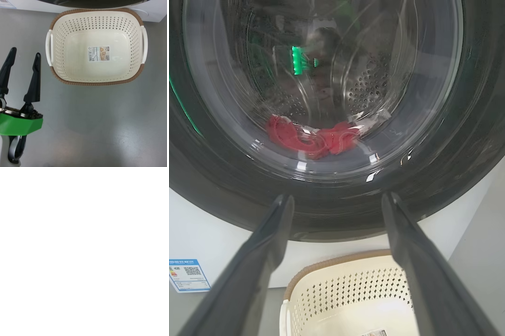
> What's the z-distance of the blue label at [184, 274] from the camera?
The camera is 0.432 meters from the blue label at [184, 274].
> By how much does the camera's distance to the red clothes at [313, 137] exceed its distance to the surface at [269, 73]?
It's 0.051 meters deeper.
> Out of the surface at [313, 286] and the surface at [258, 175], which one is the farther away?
The surface at [313, 286], it's more distant.
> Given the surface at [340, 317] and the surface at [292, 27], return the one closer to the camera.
Closer: the surface at [292, 27]
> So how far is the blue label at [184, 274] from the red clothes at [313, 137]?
It comes to 0.376 meters.
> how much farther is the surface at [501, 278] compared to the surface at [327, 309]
Around 0.106 meters deeper.
